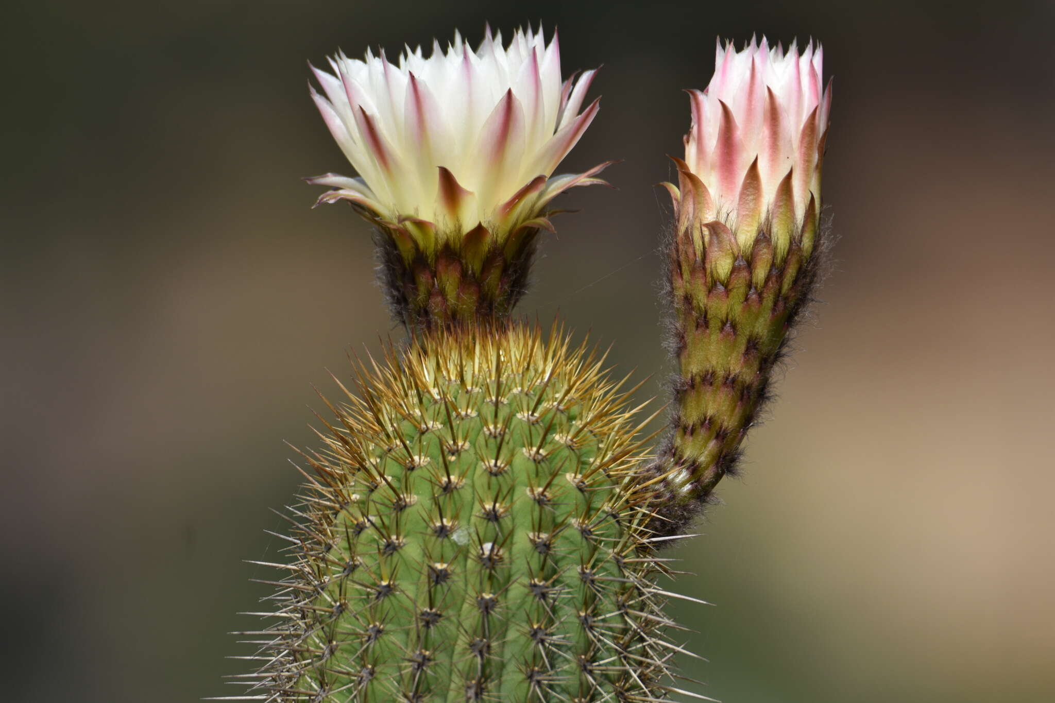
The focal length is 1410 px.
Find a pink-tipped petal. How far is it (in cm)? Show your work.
Pixel: (564, 140)
Edge pixels: (535, 172), (599, 98)
Apparent size = sqrt((599 - 535)^2 + (172 - 98)^2) = 98 px
Real size: about 2.1 cm
Distance = focal length * real size / apparent size = 1410 * 2.1 / 98 = 30.2 cm
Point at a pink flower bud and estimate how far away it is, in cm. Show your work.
Pixel: (758, 140)
Edge pixels: (745, 245), (764, 37)
Apparent size = sqrt((764 - 745)^2 + (245 - 37)^2) = 209 px
Real size: about 4.4 cm
Distance = focal length * real size / apparent size = 1410 * 4.4 / 209 = 29.7 cm
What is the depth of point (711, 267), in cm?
29.8
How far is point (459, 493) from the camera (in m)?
0.28
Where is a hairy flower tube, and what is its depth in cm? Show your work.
Pixel: (742, 253)
Edge pixels: (687, 518), (776, 47)
Apparent size = sqrt((776 - 687)^2 + (518 - 47)^2) = 479 px
Real size: about 10.2 cm
Distance = focal length * real size / apparent size = 1410 * 10.2 / 479 = 30.0 cm
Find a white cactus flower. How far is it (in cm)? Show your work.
Pixel: (456, 135)
Edge pixels: (308, 179), (589, 124)
Apparent size = sqrt((589 - 308)^2 + (179 - 124)^2) = 286 px
Real size: about 6.0 cm
Distance = focal length * real size / apparent size = 1410 * 6.0 / 286 = 29.6 cm
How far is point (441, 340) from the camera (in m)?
0.30
